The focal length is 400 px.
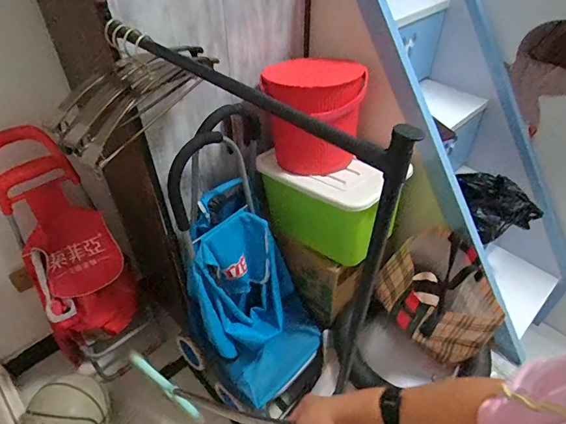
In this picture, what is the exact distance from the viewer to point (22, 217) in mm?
1091

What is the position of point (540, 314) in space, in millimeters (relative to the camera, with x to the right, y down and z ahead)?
(1075, 428, 1688)

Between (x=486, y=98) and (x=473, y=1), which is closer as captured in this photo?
(x=473, y=1)

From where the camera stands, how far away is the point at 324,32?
121.5 centimetres

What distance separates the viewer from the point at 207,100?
101.2 centimetres

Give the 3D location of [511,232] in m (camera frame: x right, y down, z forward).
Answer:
(0.861, 0.077, 1.520)

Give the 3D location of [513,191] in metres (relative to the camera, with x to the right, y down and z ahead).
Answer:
(0.711, -0.063, 1.245)

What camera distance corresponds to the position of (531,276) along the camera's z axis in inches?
62.96

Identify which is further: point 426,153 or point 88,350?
point 88,350

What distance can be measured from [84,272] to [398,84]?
105.5 cm

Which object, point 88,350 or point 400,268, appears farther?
point 88,350

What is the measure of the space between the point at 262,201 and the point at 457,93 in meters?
0.832

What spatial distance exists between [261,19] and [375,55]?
1.044 ft

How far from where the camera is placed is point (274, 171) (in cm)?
112.5

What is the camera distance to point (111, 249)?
1245mm

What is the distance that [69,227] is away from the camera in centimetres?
117.0

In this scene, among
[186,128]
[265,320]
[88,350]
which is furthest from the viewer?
[88,350]

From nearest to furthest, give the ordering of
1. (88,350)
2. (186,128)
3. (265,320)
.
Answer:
(186,128), (265,320), (88,350)

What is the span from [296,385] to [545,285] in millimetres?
1070

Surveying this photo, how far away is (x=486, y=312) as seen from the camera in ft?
3.600

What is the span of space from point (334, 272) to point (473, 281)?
0.383m

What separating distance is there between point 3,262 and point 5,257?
1.5 cm

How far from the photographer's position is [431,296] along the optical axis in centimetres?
116.9
